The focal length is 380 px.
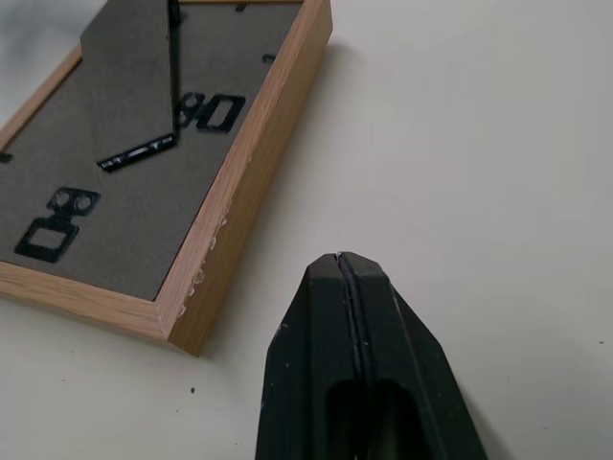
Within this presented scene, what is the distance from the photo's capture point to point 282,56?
154 mm

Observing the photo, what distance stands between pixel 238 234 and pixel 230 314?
26mm

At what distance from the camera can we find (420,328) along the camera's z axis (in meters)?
0.068

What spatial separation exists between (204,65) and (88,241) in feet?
0.294

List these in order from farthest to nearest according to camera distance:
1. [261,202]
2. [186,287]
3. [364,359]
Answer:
1. [261,202]
2. [186,287]
3. [364,359]

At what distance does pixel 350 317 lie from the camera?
0.221ft

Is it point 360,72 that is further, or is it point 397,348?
point 360,72

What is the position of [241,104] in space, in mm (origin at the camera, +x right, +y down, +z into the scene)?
(-23, -48, 144)

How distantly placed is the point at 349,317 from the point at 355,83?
0.444 ft

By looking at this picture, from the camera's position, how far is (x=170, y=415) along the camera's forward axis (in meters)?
0.108

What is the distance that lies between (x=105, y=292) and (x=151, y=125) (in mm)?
68

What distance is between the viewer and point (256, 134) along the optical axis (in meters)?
0.132

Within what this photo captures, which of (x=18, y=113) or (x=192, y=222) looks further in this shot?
(x=18, y=113)

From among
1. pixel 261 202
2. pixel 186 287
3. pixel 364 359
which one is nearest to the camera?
pixel 364 359

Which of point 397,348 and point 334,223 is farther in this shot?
point 334,223

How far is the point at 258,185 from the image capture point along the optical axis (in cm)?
13.5

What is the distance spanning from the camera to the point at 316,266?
0.081 metres

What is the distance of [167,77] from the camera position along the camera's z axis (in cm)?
15.8

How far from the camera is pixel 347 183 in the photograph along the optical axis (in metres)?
0.144

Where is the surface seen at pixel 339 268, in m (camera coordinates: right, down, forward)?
(0.008, 0.008, 0.081)

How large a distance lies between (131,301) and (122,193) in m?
0.046

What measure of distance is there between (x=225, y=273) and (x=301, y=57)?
9.5cm

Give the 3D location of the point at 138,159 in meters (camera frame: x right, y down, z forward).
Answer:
(-0.060, -0.026, 0.138)
